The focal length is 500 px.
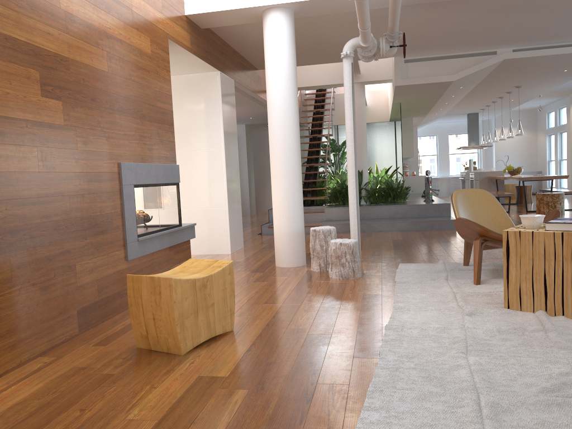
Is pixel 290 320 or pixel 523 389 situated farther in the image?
pixel 290 320

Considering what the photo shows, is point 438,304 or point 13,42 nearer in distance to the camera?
point 13,42

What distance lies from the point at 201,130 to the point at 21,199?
3.70 metres

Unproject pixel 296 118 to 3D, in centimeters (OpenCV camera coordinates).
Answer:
(11, -98, 508)

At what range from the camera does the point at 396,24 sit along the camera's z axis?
4907 millimetres

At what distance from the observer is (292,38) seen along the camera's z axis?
16.5ft

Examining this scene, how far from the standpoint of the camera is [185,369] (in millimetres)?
2454

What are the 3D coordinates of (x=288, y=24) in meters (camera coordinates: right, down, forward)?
(0.03, -1.90, 4.97)

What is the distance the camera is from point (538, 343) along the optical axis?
2532 millimetres

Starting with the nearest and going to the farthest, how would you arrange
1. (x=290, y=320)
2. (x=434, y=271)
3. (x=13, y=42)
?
1. (x=13, y=42)
2. (x=290, y=320)
3. (x=434, y=271)

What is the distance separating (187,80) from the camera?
619 centimetres

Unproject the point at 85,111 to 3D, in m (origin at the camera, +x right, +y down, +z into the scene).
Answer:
(-1.32, -0.68, 3.26)

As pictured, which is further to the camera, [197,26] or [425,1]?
[197,26]

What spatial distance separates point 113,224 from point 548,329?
9.38 ft

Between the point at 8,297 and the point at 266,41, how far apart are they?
11.6ft

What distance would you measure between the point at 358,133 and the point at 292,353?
690cm

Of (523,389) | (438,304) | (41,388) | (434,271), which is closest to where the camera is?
(523,389)

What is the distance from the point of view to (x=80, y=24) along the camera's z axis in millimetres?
3245

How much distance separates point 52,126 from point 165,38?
1.97 meters

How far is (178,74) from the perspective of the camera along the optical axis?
6.13 metres

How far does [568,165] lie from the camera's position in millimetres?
13490

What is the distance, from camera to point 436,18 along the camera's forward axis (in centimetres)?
586

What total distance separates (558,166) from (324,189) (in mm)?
8274
